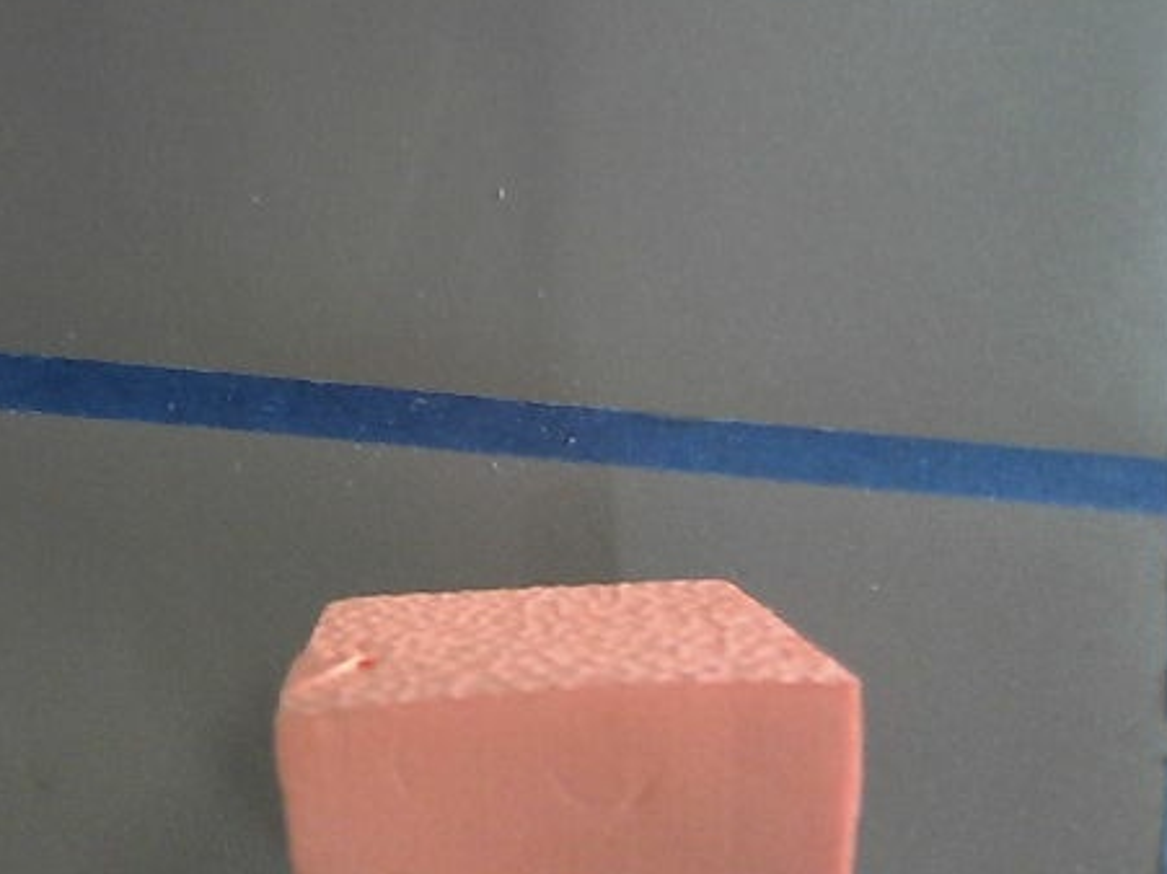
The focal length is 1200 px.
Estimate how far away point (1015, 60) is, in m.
0.221
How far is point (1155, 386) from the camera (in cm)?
21.6
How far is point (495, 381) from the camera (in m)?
0.211
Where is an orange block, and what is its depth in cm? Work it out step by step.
Pixel: (547, 751)
Edge pixels: (278, 749), (860, 749)
Size in pixels = 860 - 278 = 582 px
Real size ~ 6.5 cm
Distance = focal length * real size / size in pixels = 1200 * 6.5 / 582 = 13.4 cm
